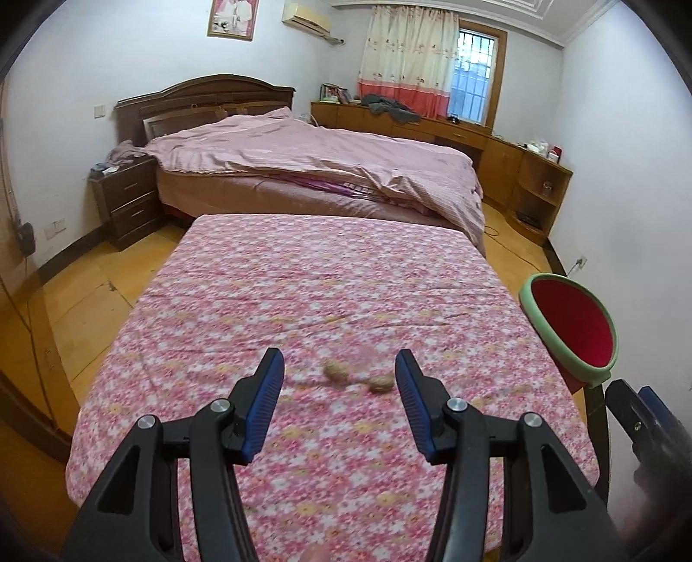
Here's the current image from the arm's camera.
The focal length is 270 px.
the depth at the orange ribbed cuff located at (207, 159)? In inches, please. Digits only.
Not found.
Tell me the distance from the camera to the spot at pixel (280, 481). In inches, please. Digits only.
6.3
